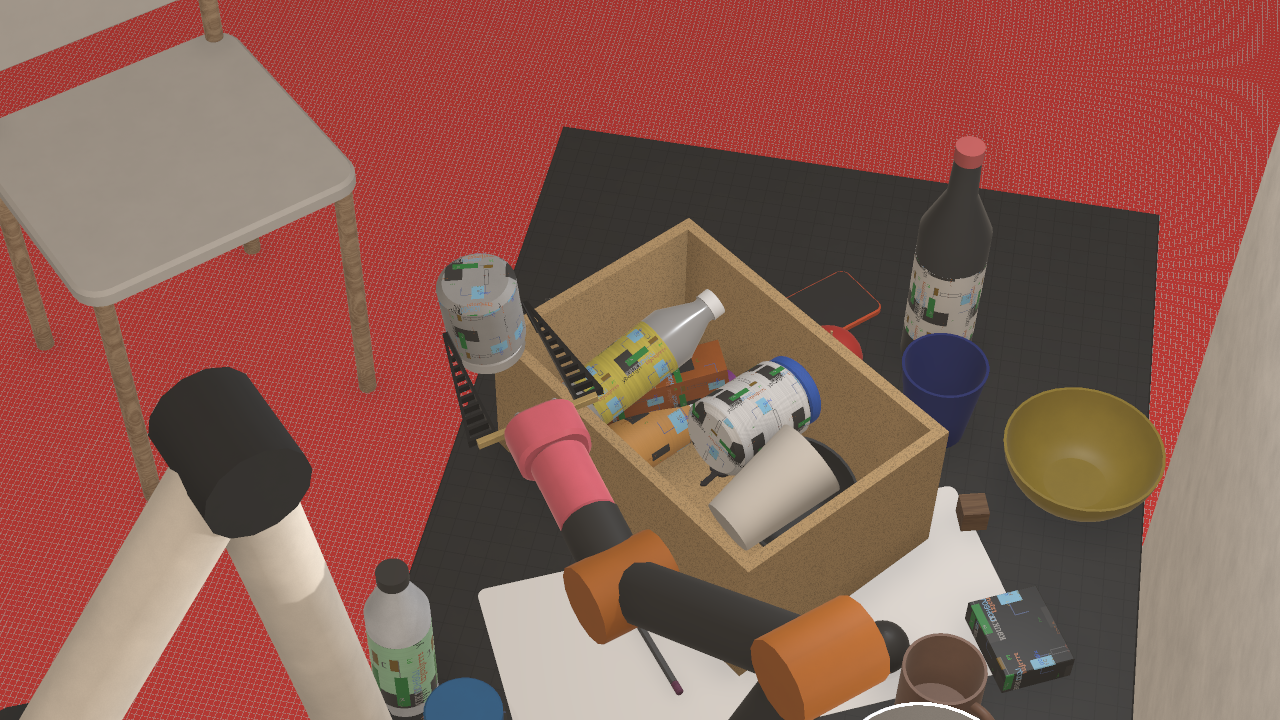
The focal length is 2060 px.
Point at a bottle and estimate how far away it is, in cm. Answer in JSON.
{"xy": [951, 253], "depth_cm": 211.8}
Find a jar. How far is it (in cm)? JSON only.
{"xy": [482, 312], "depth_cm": 181.0}
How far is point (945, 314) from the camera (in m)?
2.184
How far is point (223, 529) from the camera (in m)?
1.319
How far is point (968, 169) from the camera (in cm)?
206.1
